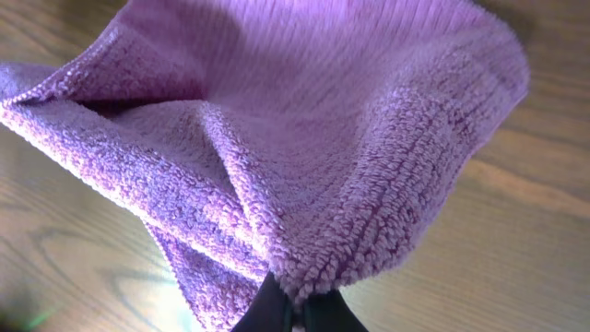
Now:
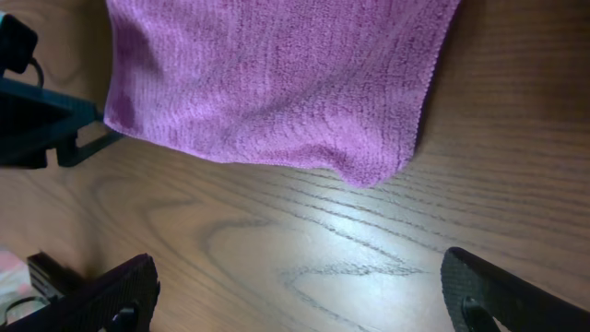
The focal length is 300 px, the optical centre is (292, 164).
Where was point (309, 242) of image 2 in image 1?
out of view
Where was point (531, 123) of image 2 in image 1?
[457, 302]
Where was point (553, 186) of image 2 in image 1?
out of view
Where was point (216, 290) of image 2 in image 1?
out of view
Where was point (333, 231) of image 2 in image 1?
out of view
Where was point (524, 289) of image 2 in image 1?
on the gripper
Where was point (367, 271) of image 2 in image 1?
out of view
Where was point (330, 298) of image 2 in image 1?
out of view
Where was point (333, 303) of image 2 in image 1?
out of view
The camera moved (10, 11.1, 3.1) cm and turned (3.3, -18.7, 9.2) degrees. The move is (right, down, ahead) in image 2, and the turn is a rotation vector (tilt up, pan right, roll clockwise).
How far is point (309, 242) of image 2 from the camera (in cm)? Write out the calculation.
Match in image 1: out of view, so can't triangulate
Estimated depth ~ 21.9 cm
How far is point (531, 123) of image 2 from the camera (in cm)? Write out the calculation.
Match in image 1: (457, 302)
Lens distortion: small
Without the rotation = (457, 302) rotated by (-3.3, 18.7, -9.2) degrees = (662, 324)
Disparity in y = 324 - 123 = 201 px
Pixels from centre = 324 - 164 = 160 px
Depth = (focal length * move down - pixels from centre * move ahead) / disparity = (300 * 11.1 - 160 * 3.1) / 201 = (3330 - 496) / 201 = 2834 / 201 = 14.1 cm
